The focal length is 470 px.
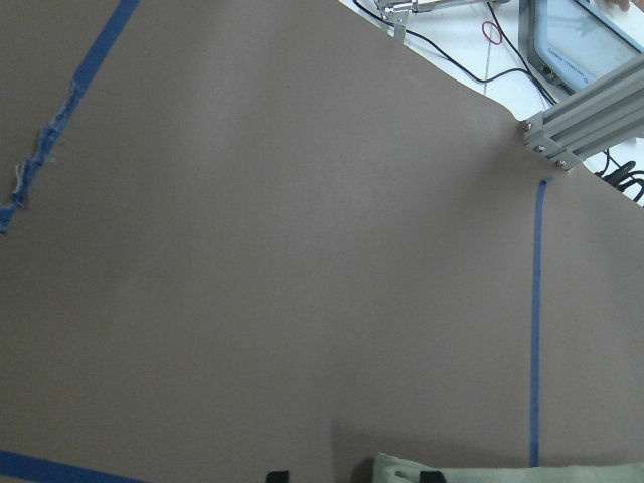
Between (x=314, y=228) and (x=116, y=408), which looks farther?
(x=314, y=228)

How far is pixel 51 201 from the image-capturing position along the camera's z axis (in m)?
0.259

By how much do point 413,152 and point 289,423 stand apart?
0.245 metres

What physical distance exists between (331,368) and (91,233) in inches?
6.65

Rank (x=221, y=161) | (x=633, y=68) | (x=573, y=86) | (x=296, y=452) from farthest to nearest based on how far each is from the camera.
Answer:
(x=573, y=86)
(x=633, y=68)
(x=221, y=161)
(x=296, y=452)

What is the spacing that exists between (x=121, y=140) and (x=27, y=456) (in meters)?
0.179

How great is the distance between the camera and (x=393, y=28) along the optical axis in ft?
1.981

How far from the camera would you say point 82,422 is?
23.6cm

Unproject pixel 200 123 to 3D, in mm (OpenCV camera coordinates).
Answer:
(-83, -82, 317)

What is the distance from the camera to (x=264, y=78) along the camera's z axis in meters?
0.354

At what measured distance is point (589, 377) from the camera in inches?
16.86

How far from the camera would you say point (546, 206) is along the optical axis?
1.558 ft

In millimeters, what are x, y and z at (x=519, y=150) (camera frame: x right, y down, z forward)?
(202, -96, 479)

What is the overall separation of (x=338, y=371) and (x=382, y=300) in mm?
65

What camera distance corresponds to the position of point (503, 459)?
35.4 cm

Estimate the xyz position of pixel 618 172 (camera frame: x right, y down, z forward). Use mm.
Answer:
(409, -99, 646)

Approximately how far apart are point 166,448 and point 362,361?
0.445 feet

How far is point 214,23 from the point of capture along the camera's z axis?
34.7 cm

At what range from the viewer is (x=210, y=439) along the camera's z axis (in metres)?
0.262

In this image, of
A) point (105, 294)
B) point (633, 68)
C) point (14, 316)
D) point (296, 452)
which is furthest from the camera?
point (633, 68)

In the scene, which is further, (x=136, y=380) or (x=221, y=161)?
(x=221, y=161)

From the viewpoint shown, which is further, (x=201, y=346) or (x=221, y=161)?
(x=221, y=161)

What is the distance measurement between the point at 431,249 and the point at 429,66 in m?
0.188
